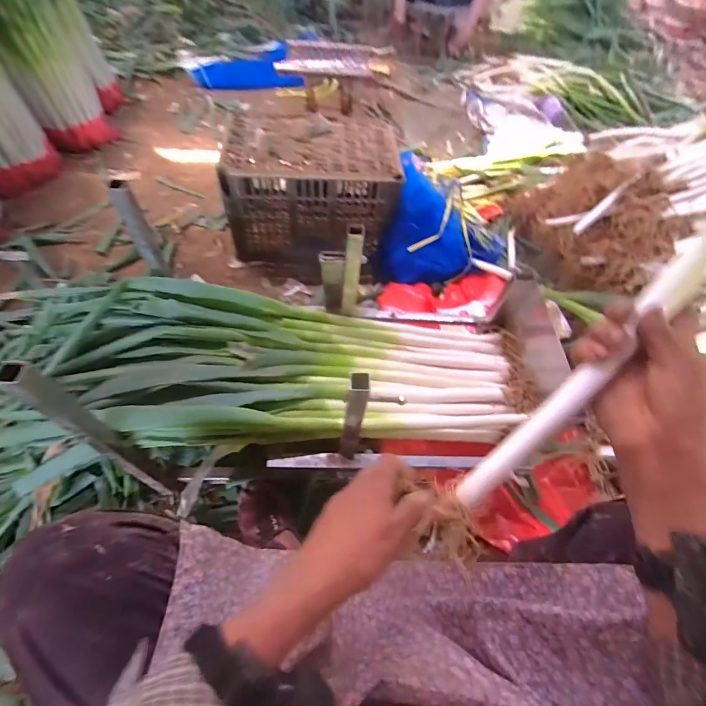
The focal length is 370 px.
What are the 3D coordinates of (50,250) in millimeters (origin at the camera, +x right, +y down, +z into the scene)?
(-917, -309, 1123)

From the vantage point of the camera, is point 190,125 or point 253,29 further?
point 253,29

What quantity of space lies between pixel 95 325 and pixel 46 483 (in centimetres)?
27.7

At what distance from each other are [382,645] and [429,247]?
902mm

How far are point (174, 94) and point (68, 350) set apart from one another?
164.1 cm

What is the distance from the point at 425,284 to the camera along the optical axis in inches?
40.93

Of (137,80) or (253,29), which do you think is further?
(253,29)

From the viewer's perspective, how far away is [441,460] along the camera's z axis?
648mm

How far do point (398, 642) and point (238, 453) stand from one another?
531 mm

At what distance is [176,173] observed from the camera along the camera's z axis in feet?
4.551

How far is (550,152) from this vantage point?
149.7 cm

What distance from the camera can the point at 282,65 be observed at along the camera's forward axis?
4.035 feet

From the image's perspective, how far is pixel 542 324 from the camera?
0.678m

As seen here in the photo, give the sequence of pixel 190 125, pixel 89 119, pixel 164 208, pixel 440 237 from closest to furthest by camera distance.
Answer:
pixel 440 237, pixel 164 208, pixel 89 119, pixel 190 125

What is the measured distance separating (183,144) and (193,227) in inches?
21.02

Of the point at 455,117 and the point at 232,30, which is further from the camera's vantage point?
the point at 232,30

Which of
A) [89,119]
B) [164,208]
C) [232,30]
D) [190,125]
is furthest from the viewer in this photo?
[232,30]

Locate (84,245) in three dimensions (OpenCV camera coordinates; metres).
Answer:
(-0.825, -0.331, 1.141)

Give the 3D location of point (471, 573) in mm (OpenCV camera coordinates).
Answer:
(151, 282, 473)

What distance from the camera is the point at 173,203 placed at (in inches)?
51.32

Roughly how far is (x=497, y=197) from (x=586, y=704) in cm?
131.2

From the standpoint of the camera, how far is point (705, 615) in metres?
0.215

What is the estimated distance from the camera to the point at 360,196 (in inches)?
39.05
